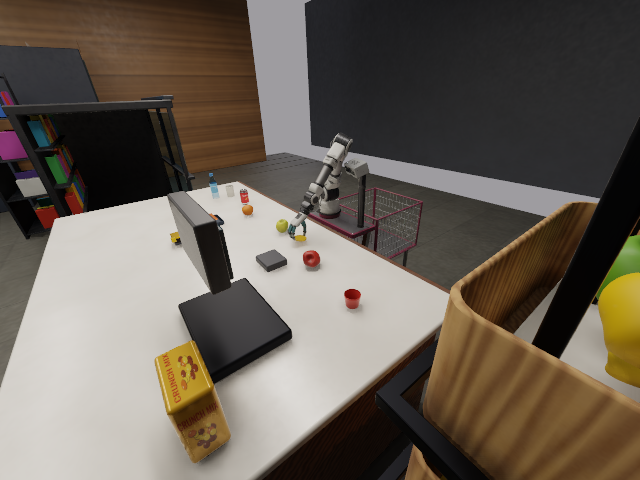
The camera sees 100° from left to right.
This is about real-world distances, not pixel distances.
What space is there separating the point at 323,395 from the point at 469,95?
21.560 ft

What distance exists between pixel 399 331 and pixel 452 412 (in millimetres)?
634

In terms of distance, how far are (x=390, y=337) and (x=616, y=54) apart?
18.921ft

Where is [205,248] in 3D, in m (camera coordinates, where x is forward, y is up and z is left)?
(0.703, -0.022, 0.298)

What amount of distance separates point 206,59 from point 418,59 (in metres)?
4.868

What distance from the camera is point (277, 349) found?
95.1 centimetres

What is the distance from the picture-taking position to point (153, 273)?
4.595 ft

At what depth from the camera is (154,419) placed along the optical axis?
29.77 inches

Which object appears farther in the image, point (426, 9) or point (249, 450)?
point (426, 9)

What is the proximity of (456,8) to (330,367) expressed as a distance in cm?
705.8

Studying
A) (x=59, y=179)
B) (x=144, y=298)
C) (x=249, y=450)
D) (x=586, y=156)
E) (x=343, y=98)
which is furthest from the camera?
(x=343, y=98)

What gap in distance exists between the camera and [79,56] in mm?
4588

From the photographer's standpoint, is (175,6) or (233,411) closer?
(233,411)

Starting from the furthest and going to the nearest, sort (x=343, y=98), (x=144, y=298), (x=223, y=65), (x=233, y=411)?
1. (x=343, y=98)
2. (x=223, y=65)
3. (x=144, y=298)
4. (x=233, y=411)

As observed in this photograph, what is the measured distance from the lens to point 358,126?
8.156 metres

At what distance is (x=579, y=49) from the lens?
4136 mm

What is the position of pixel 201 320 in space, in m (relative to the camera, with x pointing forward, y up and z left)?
(1.020, -0.303, 0.447)

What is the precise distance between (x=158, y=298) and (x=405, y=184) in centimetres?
516.1

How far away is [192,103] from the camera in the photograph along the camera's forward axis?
21.088ft

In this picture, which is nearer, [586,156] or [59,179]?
[59,179]

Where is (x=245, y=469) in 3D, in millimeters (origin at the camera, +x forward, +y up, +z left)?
(647, -549, 178)

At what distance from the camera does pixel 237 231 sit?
5.935 ft

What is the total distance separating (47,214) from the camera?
12.921 ft
